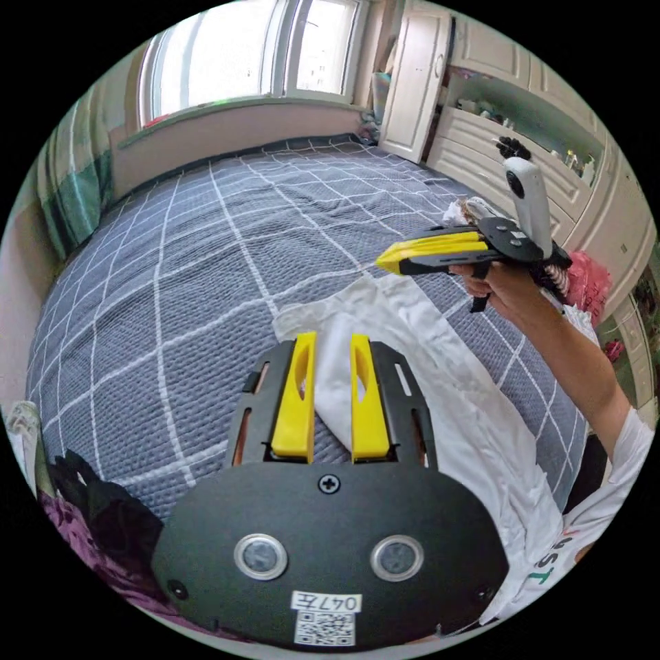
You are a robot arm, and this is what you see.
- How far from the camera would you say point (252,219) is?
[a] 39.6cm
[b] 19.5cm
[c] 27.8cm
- a
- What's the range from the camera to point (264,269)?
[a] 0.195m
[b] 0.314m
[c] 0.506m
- b
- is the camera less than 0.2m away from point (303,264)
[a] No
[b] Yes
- a
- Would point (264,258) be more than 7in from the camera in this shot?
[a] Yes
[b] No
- a
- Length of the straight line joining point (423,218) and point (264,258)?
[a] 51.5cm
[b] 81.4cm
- a
